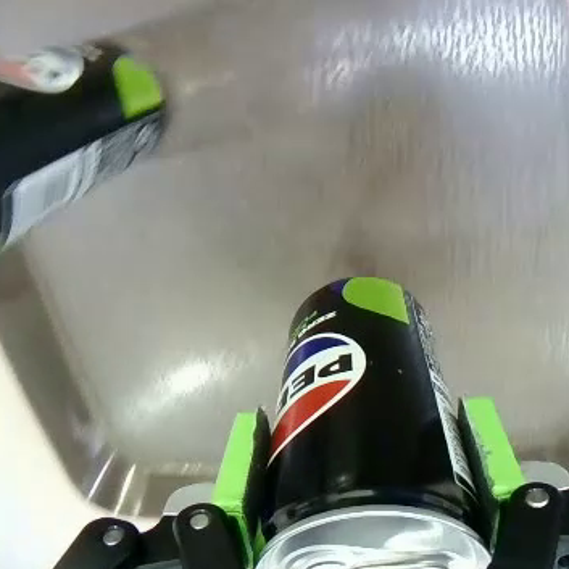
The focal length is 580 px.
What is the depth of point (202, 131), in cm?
21.7
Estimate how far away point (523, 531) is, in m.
0.09
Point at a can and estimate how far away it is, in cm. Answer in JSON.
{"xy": [369, 516], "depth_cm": 9.4}
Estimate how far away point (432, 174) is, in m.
0.22
